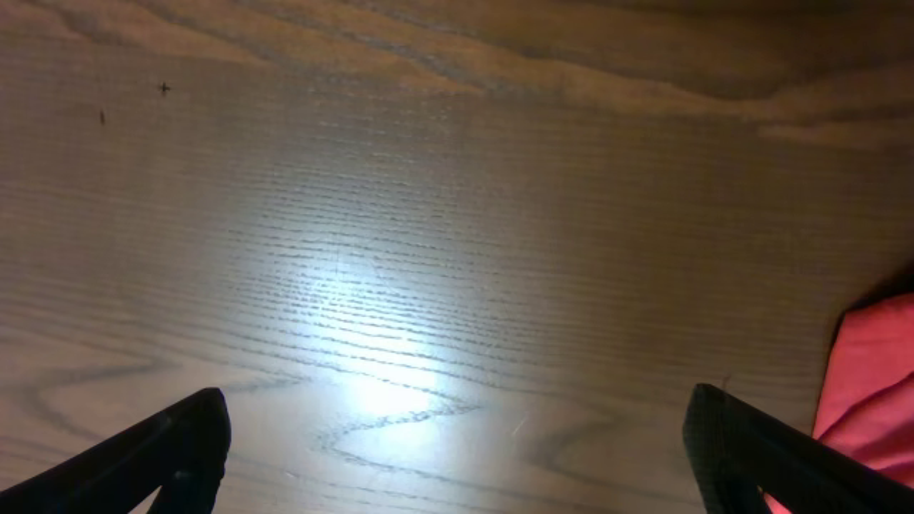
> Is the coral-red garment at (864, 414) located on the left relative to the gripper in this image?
No
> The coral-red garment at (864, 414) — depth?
27.1 cm or so.
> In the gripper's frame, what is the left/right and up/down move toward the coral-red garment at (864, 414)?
Shift 24.2 cm to the right and 12.7 cm down.
